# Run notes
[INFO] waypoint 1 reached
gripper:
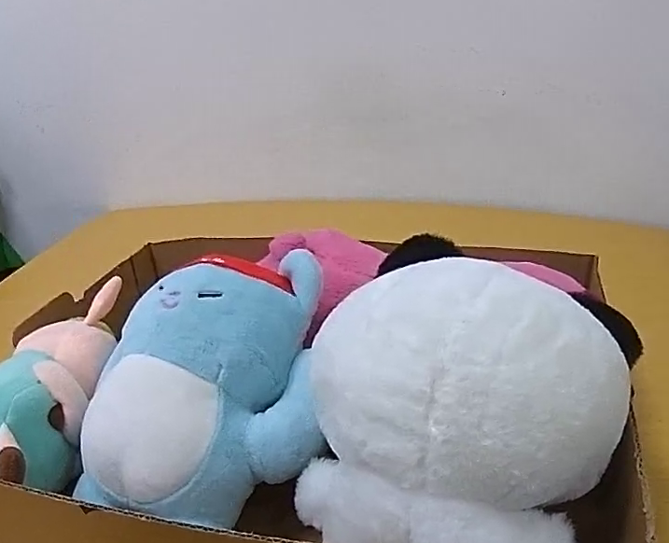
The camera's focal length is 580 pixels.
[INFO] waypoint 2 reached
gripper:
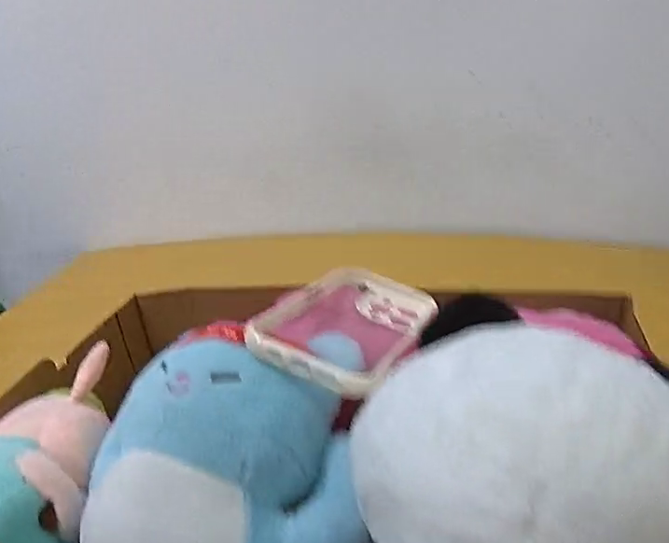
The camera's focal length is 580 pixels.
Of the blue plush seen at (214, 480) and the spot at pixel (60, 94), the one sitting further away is the spot at pixel (60, 94).
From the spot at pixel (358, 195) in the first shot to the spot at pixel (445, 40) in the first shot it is 12.2 inches.
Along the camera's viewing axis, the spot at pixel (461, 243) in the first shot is 29.9 inches out.
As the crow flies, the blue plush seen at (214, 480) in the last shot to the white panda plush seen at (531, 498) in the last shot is 5.7 inches.
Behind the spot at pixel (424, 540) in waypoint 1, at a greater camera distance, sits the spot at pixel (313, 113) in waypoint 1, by 29.2 inches.
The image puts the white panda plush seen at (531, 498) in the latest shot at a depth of 6.9 inches.
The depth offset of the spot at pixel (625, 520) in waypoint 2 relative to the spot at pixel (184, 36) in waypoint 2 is -28.3 inches.
